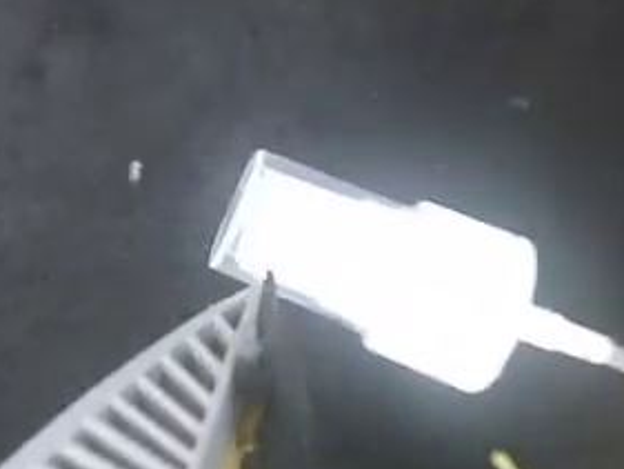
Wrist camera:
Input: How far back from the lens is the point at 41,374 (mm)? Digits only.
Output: 169
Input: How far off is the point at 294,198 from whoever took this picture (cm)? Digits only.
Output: 15.3
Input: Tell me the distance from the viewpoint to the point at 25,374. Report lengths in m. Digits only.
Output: 0.169
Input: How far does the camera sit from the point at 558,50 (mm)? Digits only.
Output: 145
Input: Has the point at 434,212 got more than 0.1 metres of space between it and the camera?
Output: yes
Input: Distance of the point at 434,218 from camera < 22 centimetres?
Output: yes
